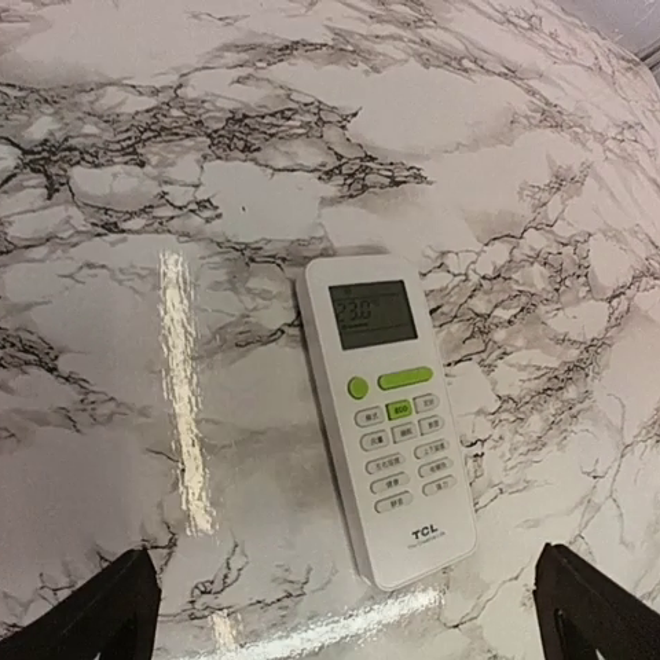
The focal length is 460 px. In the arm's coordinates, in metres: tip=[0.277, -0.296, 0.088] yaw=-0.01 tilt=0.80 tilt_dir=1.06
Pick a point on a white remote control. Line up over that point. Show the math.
White remote control: pixel (404, 488)
Where the gripper would land: (251, 531)
Offset right in the picture ≈ 0.058 m
Offset up in the picture ≈ 0.016 m
Picture right, in the arm's axes = (cos(yaw), sin(yaw)) = (cos(-0.01), sin(-0.01)) = (1.000, -0.010)
Picture up, in the arm's axes = (-sin(yaw), cos(yaw)) = (0.010, 1.000)
Move = offset right × picture right + offset up × picture up = 0.058 × (1.000, -0.010) + 0.016 × (0.010, 1.000) = (0.058, 0.015) m
Goal = tip + move = (0.277, -0.296) + (0.058, 0.015) = (0.335, -0.281) m
Distance to move = √(0.058² + 0.015²) = 0.060 m
Lined up already (within 0.02 m)? 0.060 ≥ 0.02, so no
